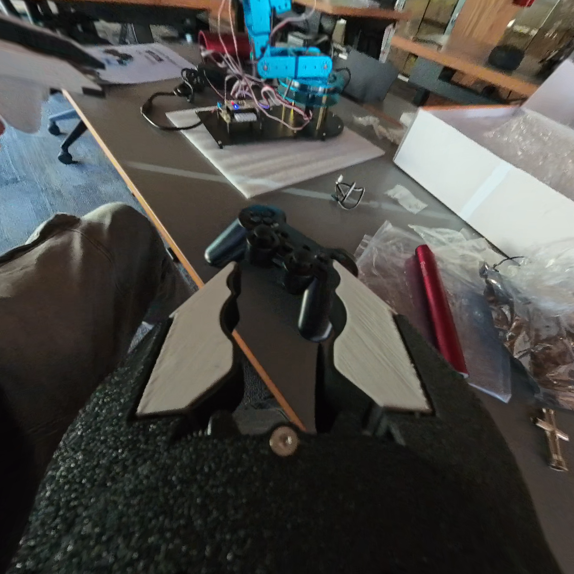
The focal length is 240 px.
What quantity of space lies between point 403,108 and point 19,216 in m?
1.70

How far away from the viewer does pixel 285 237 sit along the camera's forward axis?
0.24 m

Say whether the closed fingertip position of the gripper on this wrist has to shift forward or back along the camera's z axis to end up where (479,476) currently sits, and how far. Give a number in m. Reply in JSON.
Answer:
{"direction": "back", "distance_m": 0.103}

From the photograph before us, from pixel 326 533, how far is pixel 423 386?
0.142 ft

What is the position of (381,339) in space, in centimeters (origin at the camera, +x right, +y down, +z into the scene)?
(3.2, 1.8, 8.1)

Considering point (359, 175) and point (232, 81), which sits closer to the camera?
point (359, 175)

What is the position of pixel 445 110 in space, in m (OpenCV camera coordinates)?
(0.265, -0.295, 0.403)

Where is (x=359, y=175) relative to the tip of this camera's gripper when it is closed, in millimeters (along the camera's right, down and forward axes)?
(125, -176, 259)

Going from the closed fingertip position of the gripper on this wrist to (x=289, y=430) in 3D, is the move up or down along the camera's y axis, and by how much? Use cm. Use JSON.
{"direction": "down", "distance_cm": 4.8}

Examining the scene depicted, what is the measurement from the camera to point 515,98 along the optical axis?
101.3 cm

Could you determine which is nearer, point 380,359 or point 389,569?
point 389,569

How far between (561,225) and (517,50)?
1.24m

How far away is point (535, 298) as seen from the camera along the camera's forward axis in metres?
0.25

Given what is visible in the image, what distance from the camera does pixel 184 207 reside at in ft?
1.02

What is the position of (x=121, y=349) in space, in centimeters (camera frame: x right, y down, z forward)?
(-28.4, 10.7, 41.4)

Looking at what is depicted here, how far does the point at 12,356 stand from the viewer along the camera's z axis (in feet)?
0.92

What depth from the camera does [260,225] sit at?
0.785ft

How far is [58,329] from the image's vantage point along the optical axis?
0.32 meters

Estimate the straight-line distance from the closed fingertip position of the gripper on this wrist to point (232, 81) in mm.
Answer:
603

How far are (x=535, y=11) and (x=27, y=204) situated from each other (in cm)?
495.0

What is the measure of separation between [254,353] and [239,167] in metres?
0.29

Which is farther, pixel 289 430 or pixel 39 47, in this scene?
pixel 39 47

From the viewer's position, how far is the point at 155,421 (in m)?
0.06

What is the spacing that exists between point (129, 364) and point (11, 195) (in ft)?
6.14

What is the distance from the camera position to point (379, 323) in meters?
0.09

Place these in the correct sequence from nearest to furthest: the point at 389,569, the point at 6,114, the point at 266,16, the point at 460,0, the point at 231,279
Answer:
the point at 389,569
the point at 231,279
the point at 6,114
the point at 266,16
the point at 460,0

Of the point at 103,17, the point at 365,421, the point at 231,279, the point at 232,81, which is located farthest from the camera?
the point at 103,17
